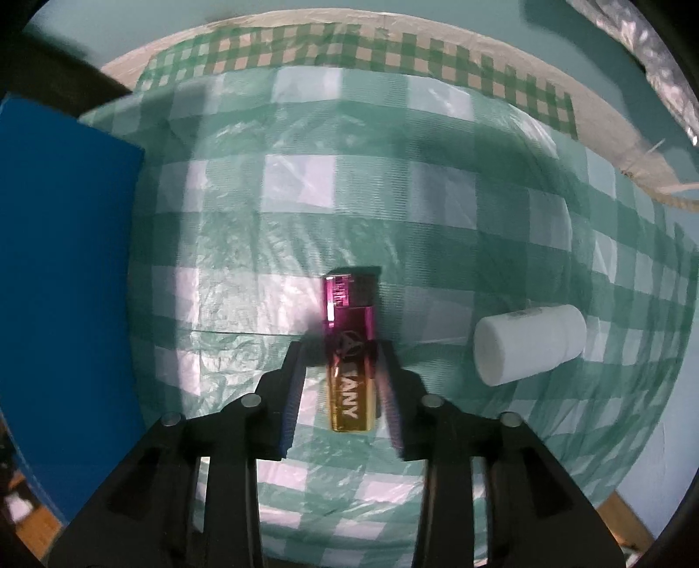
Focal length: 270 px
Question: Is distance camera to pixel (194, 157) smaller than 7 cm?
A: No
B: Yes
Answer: A

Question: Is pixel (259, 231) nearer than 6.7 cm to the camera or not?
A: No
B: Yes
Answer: A

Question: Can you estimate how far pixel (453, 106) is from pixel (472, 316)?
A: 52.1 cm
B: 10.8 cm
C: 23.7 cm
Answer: B

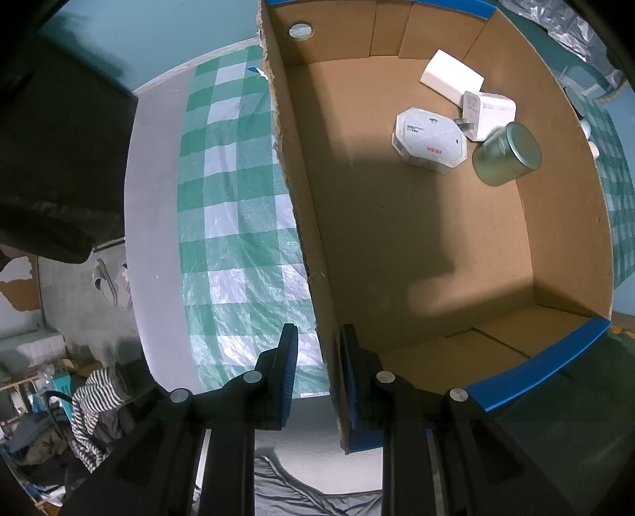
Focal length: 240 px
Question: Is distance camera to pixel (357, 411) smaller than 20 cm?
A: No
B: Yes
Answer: B

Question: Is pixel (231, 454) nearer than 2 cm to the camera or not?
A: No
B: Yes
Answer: A

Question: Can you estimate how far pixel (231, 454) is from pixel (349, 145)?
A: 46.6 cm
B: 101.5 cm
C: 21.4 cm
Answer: C

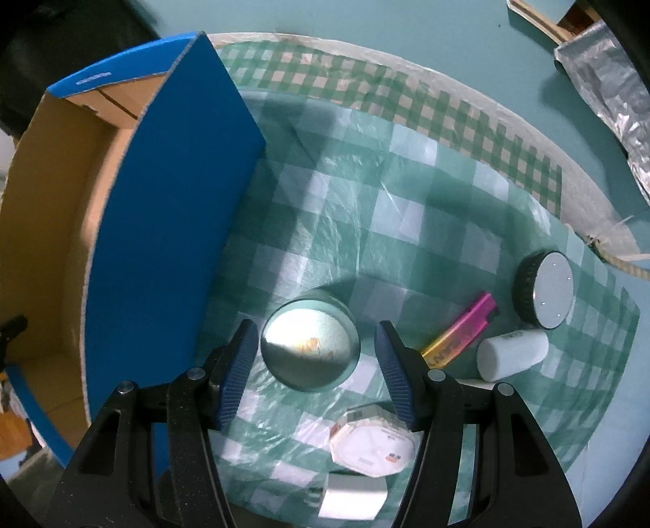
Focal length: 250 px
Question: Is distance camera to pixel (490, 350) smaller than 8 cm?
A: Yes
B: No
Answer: B

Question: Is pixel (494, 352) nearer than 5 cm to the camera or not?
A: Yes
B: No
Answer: B

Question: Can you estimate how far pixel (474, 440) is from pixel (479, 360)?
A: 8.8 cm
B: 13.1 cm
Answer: A

